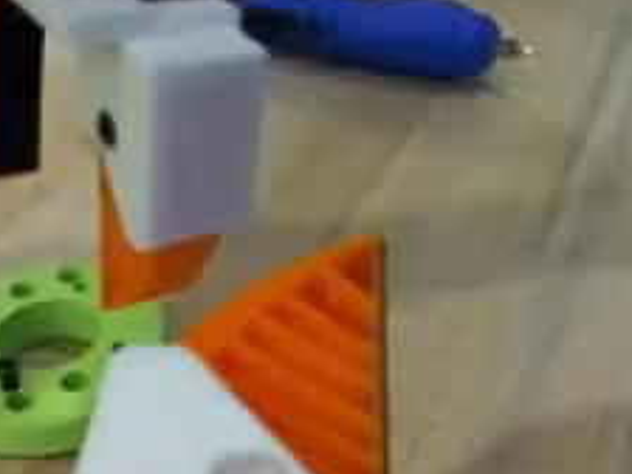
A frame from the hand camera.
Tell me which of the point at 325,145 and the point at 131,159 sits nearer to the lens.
point at 131,159
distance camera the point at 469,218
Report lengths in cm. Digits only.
49.3
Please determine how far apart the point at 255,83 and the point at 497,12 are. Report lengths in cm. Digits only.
45.5
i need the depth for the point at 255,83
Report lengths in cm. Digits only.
26.8
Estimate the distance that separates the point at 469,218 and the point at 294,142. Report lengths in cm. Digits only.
10.8
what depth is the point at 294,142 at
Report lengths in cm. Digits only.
54.5
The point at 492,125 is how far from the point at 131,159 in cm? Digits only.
33.4
